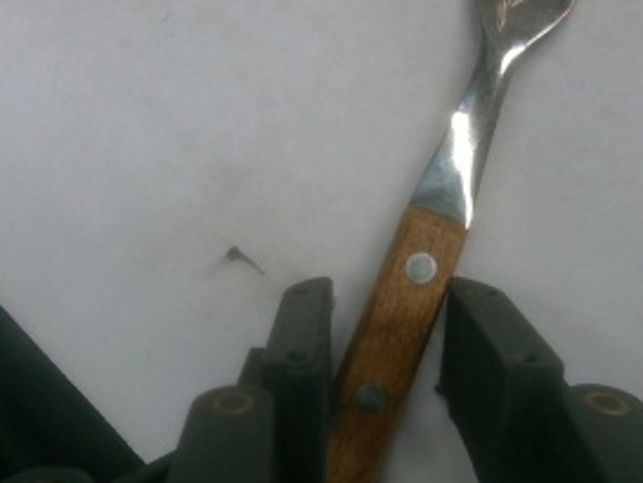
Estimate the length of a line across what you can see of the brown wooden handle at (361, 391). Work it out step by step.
Physical size ~ 1.3 cm
Opposite edges: (340, 383), (402, 406)
Size in the image = sqrt((402 - 340)**2 + (406 - 383)**2) = 66 px
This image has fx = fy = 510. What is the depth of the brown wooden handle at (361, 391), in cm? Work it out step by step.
Distance from the camera = focal length * physical size / size in the image = 510 * 1.3 / 66 = 10.0 cm
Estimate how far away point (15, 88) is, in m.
0.115
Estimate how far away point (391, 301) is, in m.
0.106
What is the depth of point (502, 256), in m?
0.112
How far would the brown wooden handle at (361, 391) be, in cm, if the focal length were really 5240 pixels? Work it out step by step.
Distance from the camera = focal length * physical size / size in the image = 5240 * 1.3 / 66 = 103.2 cm
